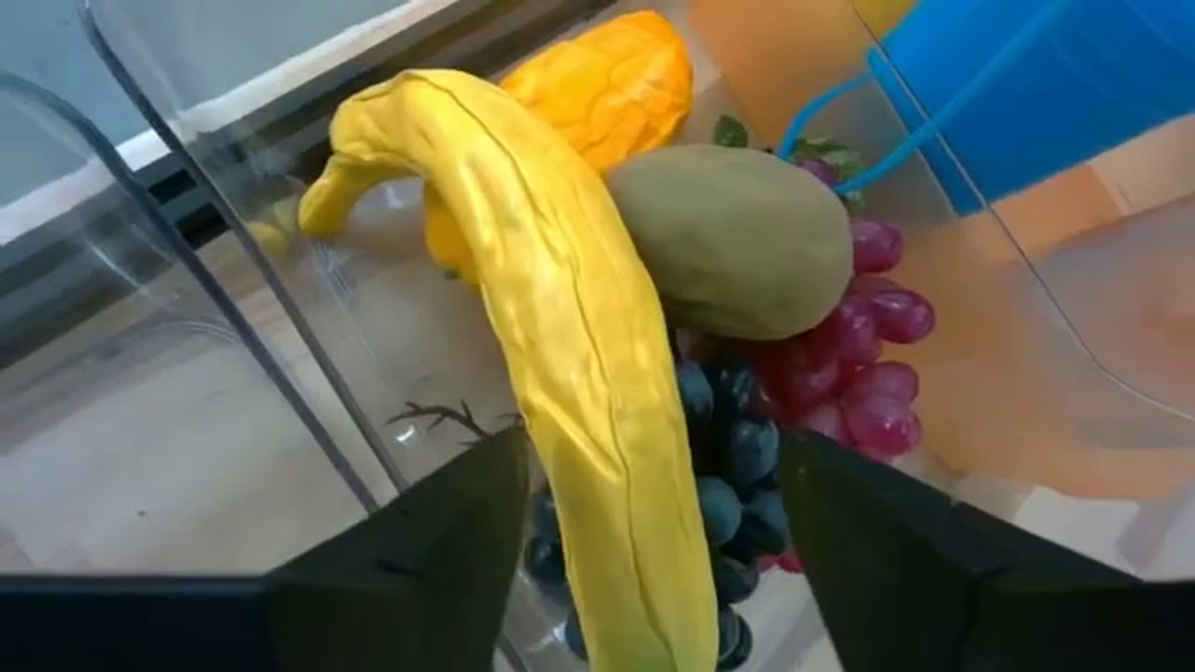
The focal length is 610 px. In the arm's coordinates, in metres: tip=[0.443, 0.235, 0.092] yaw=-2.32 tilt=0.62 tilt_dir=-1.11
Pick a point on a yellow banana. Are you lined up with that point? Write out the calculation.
Yellow banana: pixel (581, 355)
Spot straight below the gripper: (652, 447)
Offset right in the picture ~ -0.014 m
Offset up in the picture ~ 0.017 m
Picture right, in the arm's axes = (cos(yaw), sin(yaw)) = (cos(-2.32), sin(-2.32)) = (-0.681, -0.732)
Picture up, in the arm's axes = (-sin(yaw), cos(yaw)) = (0.732, -0.681)
Move = offset right * picture right + offset up * picture up = -0.014 * (-0.681, -0.732) + 0.017 * (0.732, -0.681) = (0.022, -0.001) m
New position = tip + move = (0.443, 0.235) + (0.022, -0.001) = (0.465, 0.234) m
Distance to move = sqrt(0.022**2 + (-0.001)**2) = 0.022 m
Lined up (within 0.02 m)? 0.022 >= 0.02, so no
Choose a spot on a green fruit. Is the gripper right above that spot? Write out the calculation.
Green fruit: pixel (727, 243)
Spot straight below the gripper: (652, 447)
Offset right in the picture ~ 0.026 m
Offset up in the picture ~ 0.050 m
Picture right, in the arm's axes = (cos(yaw), sin(yaw)) = (cos(-2.32), sin(-2.32)) = (-0.681, -0.732)
Picture up, in the arm's axes = (-sin(yaw), cos(yaw)) = (0.732, -0.681)
Move = offset right * picture right + offset up * picture up = 0.026 * (-0.681, -0.732) + 0.050 * (0.732, -0.681) = (0.019, -0.053) m
New position = tip + move = (0.443, 0.235) + (0.019, -0.053) = (0.462, 0.182) m
Distance to move = sqrt(0.019**2 + (-0.053)**2) = 0.056 m
Lined up (within 0.02 m)? 0.056 >= 0.02, so no
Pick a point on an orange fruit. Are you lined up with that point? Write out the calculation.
Orange fruit: pixel (581, 94)
Spot straight below the gripper: (652, 447)
Offset right in the picture ~ -0.005 m
Offset up in the picture ~ 0.105 m
Picture right, in the arm's axes = (cos(yaw), sin(yaw)) = (cos(-2.32), sin(-2.32)) = (-0.681, -0.732)
Picture up, in the arm's axes = (-sin(yaw), cos(yaw)) = (0.732, -0.681)
Move = offset right * picture right + offset up * picture up = -0.005 * (-0.681, -0.732) + 0.105 * (0.732, -0.681) = (0.080, -0.068) m
New position = tip + move = (0.443, 0.235) + (0.080, -0.068) = (0.523, 0.167) m
Distance to move = sqrt(0.080**2 + (-0.068)**2) = 0.105 m
Lined up (within 0.02 m)? 0.105 >= 0.02, so no
